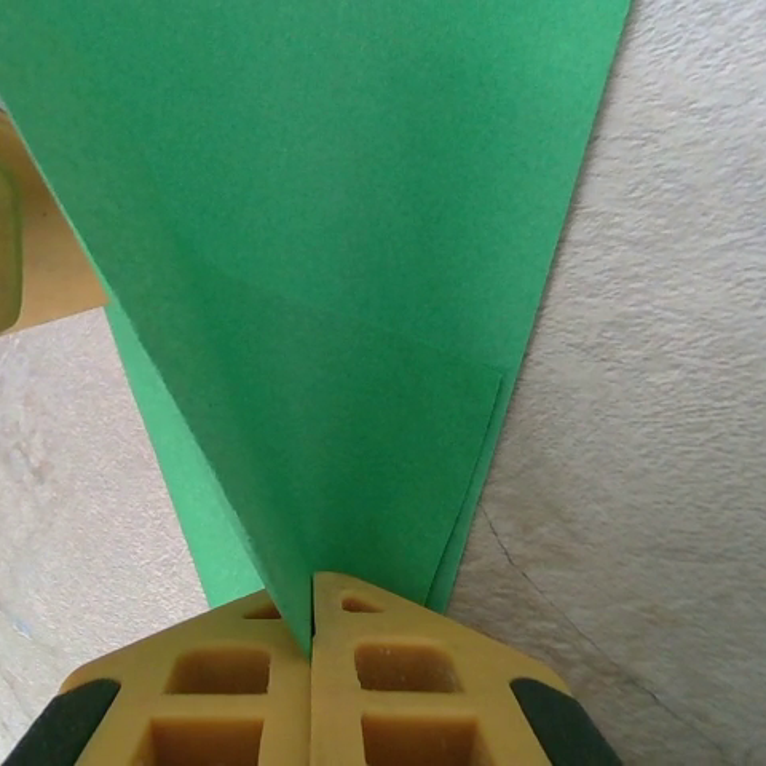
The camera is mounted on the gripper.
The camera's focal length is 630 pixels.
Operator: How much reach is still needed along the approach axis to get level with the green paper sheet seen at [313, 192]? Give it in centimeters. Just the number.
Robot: 2.6
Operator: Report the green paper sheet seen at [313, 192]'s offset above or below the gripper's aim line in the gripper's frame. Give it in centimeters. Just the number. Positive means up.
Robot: 5.6
